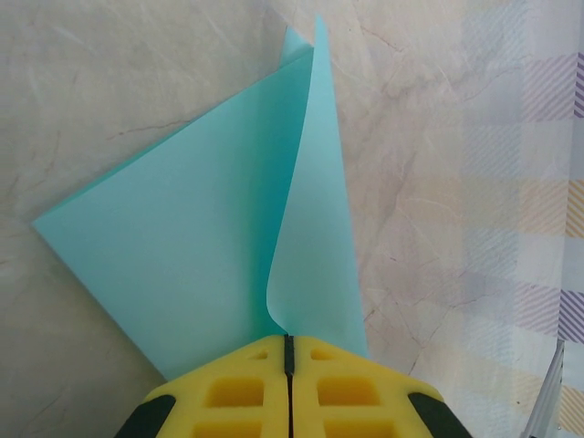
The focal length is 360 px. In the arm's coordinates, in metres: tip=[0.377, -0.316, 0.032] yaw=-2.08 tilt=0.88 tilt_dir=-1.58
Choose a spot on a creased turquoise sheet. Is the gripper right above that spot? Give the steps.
Creased turquoise sheet: pixel (212, 244)
Where the gripper would land: (264, 345)
Error right in the picture ≈ -0.018 m
Error up in the picture ≈ 0.031 m
Picture right, in the arm's axes = (cos(yaw), sin(yaw)) = (cos(-2.08), sin(-2.08)) = (-0.487, -0.873)
Picture up, in the arm's axes = (-sin(yaw), cos(yaw)) = (0.873, -0.487)
Move = error right × picture right + error up × picture up = -0.018 × (-0.487, -0.873) + 0.031 × (0.873, -0.487) = (0.036, 0.001) m
Goal = tip + move = (0.377, -0.316) + (0.036, 0.001) = (0.413, -0.315) m
Distance to move = √(0.036² + 0.001²) = 0.036 m
Lined up (within 0.02 m)? 0.036 ≥ 0.02, so no
